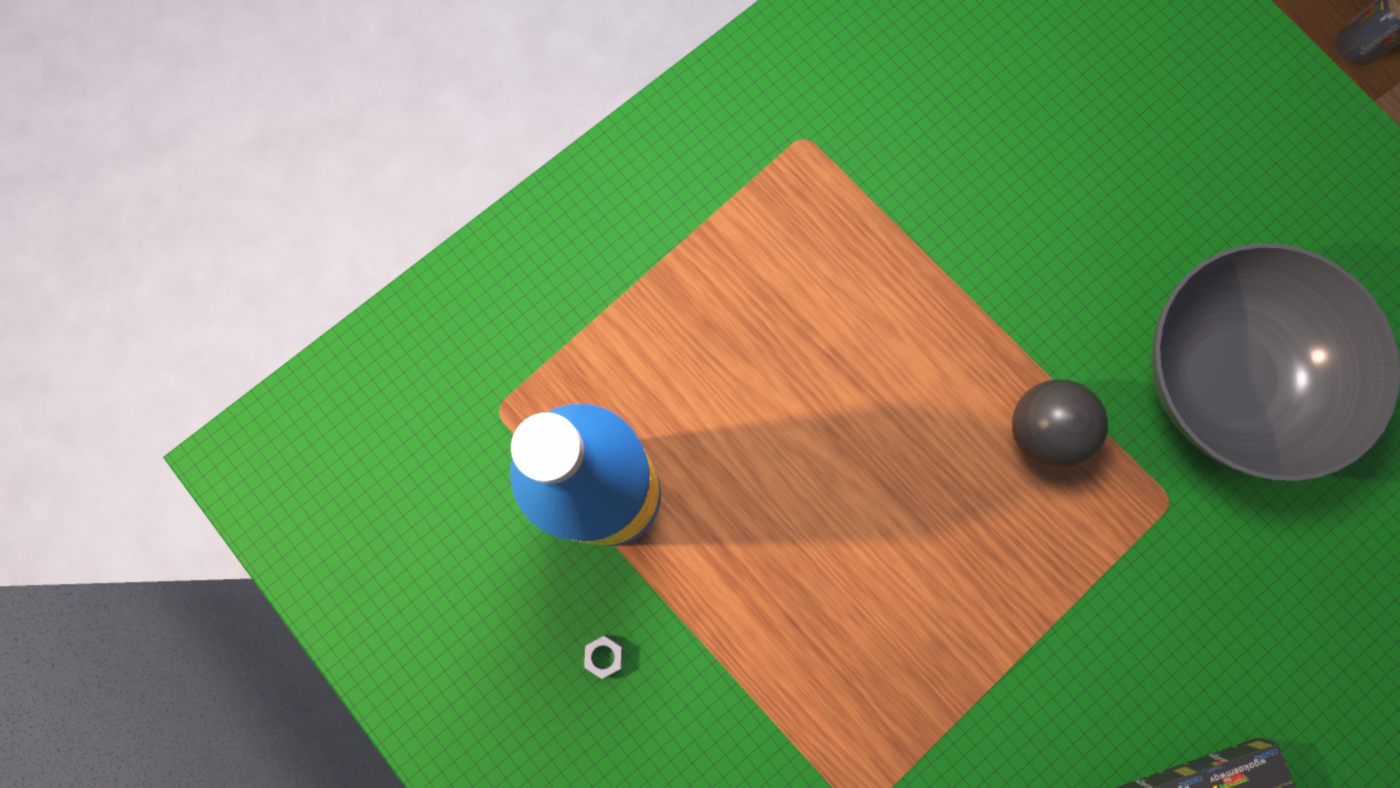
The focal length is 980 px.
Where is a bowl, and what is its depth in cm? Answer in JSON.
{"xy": [1275, 362], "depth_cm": 74.2}
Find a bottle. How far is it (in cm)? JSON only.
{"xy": [584, 476], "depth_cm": 47.6}
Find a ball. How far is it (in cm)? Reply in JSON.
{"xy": [1059, 424], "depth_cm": 67.4}
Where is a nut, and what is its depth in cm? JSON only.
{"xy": [594, 666], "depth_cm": 69.7}
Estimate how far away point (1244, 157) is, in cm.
77.4
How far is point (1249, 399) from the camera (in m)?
0.737
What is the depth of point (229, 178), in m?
1.511
